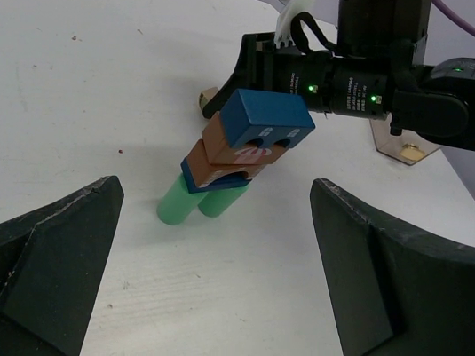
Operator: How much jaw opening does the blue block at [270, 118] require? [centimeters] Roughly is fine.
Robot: roughly 4cm
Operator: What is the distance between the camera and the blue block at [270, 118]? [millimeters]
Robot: It's about 230mm away.
